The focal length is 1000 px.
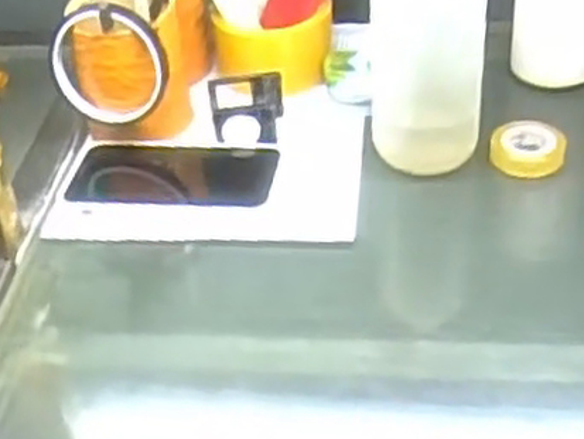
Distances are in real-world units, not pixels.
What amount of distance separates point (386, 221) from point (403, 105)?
0.079 meters

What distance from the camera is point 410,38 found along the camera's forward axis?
25.61 inches

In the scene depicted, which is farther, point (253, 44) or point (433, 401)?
point (253, 44)

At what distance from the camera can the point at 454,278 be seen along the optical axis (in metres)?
0.630

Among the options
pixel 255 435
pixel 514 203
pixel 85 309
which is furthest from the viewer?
pixel 514 203

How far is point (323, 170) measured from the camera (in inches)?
27.52

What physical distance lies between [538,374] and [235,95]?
1.083ft

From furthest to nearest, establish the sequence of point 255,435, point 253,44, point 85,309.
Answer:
point 253,44
point 85,309
point 255,435

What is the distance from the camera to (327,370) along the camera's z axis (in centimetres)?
56.9

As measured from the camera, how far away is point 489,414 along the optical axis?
0.529 m

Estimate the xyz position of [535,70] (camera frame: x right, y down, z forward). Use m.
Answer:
(0.184, -0.113, 0.772)

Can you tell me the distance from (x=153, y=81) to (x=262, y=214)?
125mm

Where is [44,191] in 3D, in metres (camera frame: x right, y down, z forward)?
(-0.178, -0.020, 0.710)

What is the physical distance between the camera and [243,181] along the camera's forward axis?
79.3 cm

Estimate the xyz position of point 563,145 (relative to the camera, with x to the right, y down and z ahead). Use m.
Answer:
(0.184, -0.051, 0.695)

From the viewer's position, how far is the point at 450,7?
638 millimetres

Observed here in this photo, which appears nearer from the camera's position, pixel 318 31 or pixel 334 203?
pixel 334 203

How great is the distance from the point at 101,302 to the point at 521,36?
1.235 ft

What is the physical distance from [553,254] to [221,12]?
1.056ft

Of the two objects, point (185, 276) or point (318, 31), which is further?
point (318, 31)

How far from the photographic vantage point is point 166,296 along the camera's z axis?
2.035 ft

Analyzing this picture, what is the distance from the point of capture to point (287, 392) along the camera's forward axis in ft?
1.825

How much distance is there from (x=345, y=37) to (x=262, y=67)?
75 millimetres
